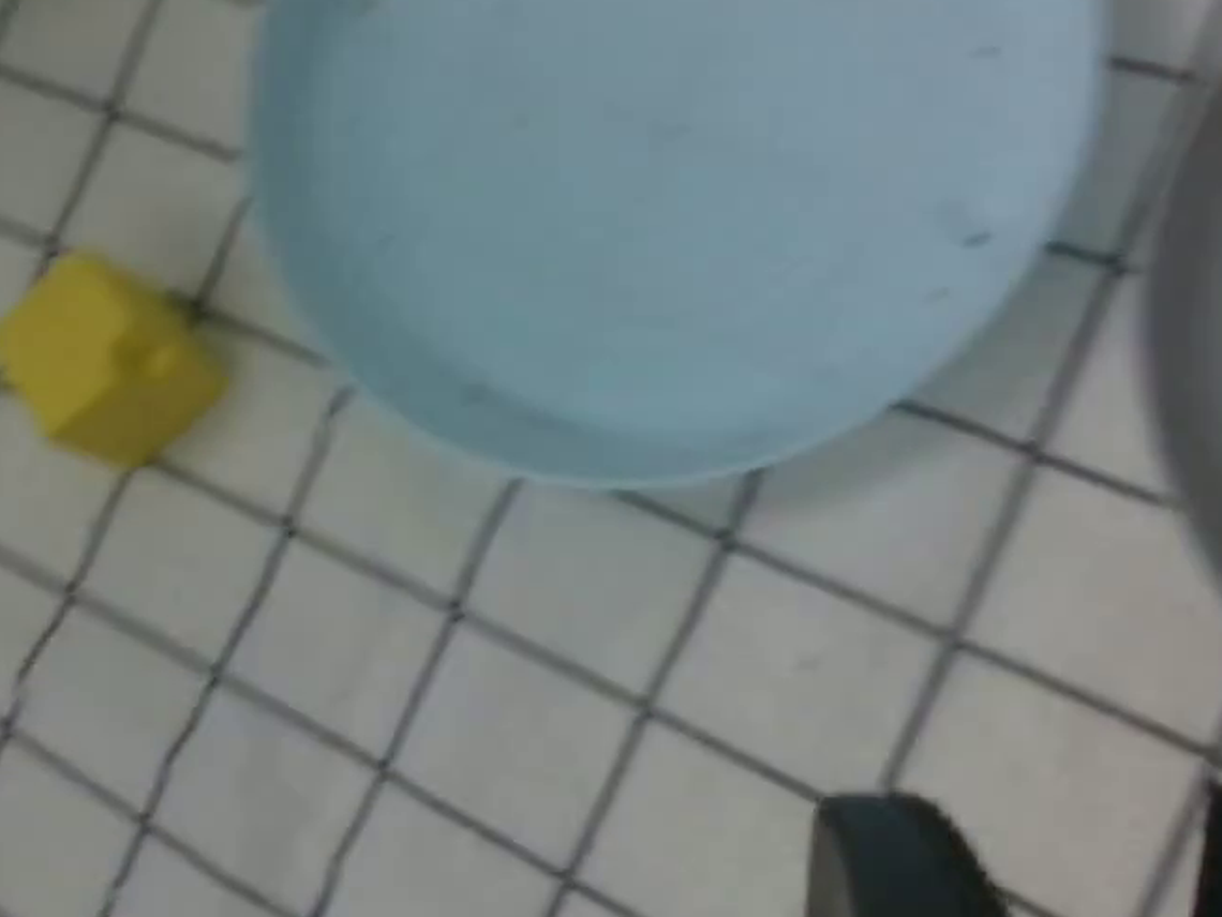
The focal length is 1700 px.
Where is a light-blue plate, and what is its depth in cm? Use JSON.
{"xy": [686, 44], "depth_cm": 37.6}
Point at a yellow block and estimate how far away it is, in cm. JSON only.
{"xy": [111, 372], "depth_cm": 38.6}
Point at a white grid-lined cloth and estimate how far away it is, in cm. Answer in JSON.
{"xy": [186, 807], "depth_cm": 39.4}
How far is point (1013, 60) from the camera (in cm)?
34.0
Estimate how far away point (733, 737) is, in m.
0.343
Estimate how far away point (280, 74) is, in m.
0.411
